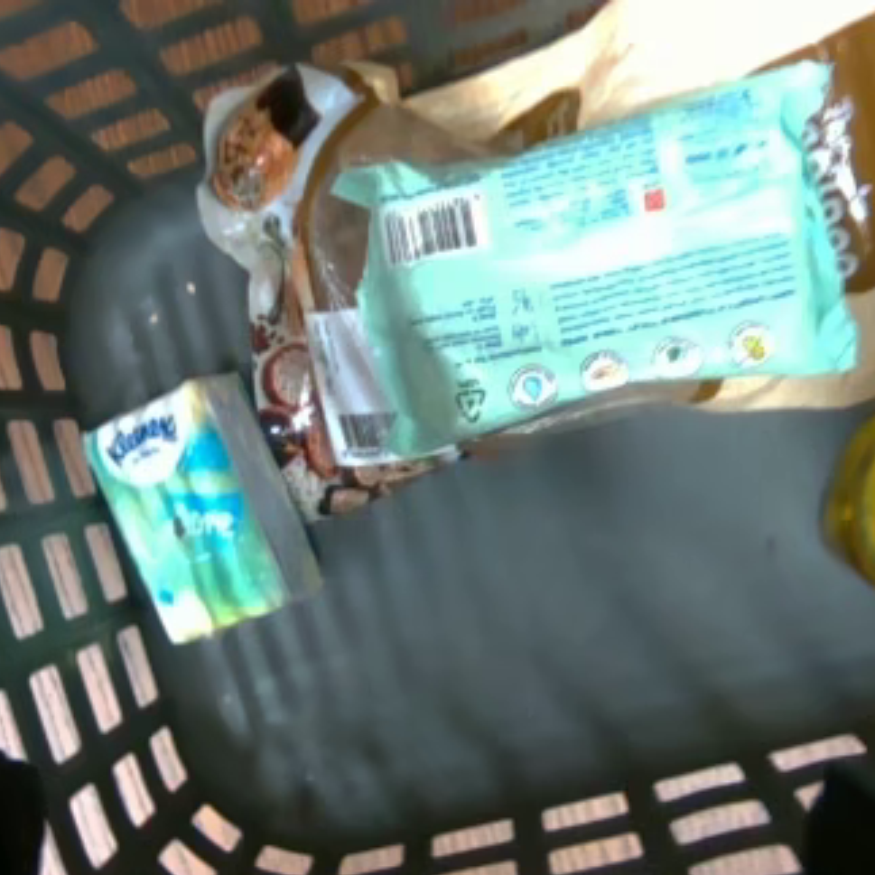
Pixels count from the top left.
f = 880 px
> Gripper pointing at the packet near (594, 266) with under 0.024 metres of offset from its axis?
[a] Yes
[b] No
b
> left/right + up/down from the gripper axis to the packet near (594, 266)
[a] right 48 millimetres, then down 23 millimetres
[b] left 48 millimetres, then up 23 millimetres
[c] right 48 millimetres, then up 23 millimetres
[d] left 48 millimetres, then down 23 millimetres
c
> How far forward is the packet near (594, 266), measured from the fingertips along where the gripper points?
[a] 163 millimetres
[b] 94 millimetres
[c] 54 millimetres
a
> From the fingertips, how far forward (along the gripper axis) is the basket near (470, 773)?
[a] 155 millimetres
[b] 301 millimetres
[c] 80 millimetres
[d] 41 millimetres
a
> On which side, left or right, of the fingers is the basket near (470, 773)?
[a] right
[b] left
a
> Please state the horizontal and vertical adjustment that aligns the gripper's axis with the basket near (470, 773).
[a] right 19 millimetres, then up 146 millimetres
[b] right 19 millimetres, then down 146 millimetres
b
